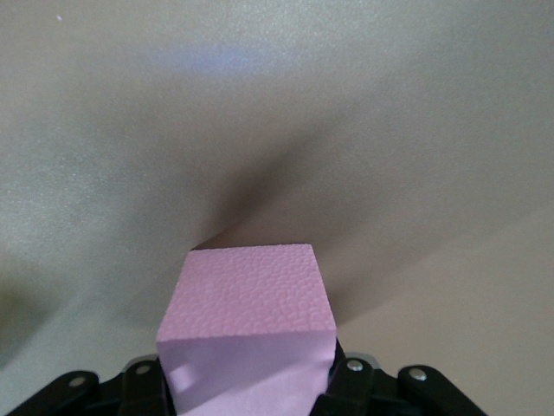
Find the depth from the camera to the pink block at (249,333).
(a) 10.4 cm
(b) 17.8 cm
(a) 10.4 cm
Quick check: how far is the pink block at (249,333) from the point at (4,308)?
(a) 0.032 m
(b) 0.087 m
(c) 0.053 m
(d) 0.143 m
(d) 0.143 m
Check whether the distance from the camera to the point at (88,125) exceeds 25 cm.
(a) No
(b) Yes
(a) No
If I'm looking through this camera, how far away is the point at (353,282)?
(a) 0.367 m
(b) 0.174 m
(b) 0.174 m
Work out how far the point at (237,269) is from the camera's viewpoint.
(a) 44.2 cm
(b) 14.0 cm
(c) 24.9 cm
(b) 14.0 cm
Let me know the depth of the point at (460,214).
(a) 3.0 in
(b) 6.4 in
(b) 6.4 in
